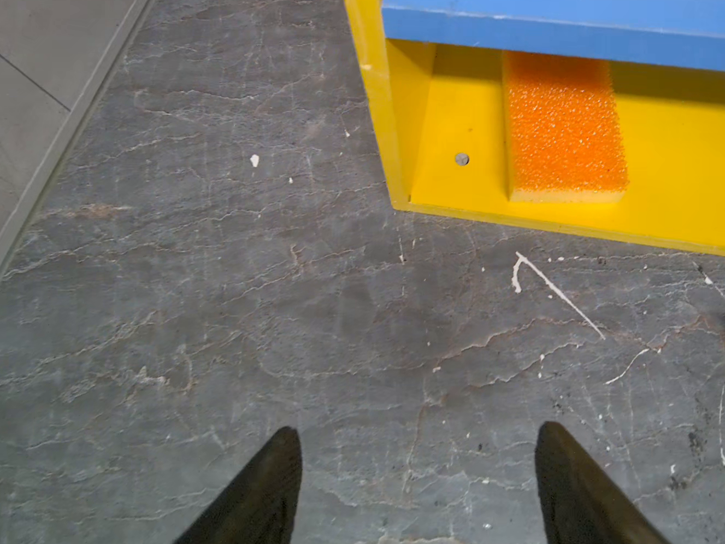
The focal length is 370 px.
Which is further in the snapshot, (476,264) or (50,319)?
(50,319)

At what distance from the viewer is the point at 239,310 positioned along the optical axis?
254 millimetres

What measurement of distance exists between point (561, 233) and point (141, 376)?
0.28 metres

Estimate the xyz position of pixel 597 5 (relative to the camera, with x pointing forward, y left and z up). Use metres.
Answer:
(0.101, -0.075, 0.080)

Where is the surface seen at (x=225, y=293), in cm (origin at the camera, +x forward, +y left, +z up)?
(26.0, 8.7, -1.2)

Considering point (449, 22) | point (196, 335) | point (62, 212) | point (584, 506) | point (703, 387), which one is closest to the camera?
point (584, 506)

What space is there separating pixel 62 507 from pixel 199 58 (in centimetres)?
30.7

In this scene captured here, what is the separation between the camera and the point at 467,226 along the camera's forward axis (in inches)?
9.41

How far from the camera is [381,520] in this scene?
20.3cm

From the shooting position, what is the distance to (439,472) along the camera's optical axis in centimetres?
20.3

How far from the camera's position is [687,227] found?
0.651ft

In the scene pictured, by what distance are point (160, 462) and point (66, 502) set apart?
5.2 cm

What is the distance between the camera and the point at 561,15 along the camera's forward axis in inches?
4.05

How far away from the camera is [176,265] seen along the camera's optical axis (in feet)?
0.90

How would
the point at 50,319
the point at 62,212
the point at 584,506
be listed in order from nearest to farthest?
the point at 584,506
the point at 50,319
the point at 62,212

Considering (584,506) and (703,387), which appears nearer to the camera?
(584,506)

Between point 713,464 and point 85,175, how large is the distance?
0.45 m

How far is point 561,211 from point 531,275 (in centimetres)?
4.3

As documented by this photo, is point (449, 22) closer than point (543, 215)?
Yes

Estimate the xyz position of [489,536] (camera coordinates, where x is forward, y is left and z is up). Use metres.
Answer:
(0.190, -0.067, -0.126)

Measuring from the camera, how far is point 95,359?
26.4 centimetres

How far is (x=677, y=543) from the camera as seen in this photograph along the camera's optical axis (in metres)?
0.17

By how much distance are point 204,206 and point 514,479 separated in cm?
26.0
